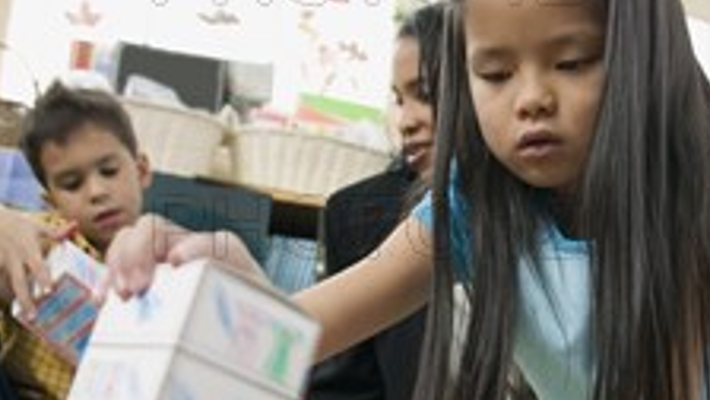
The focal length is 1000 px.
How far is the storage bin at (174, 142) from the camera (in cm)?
188.9
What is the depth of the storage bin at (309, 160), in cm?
200.0
